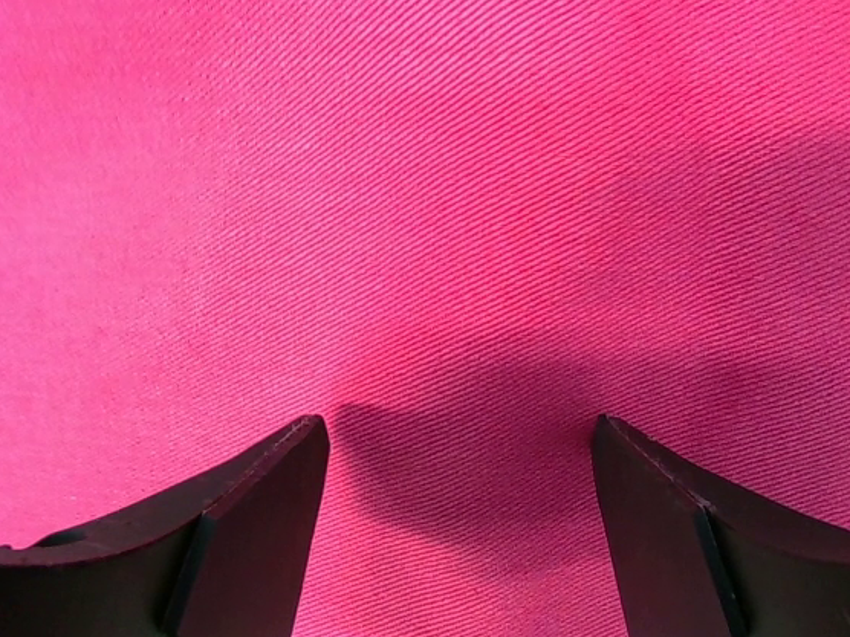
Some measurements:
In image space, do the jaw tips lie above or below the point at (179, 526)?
Above
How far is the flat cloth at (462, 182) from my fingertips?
Approximately 0.060 metres
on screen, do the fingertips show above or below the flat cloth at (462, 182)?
Below
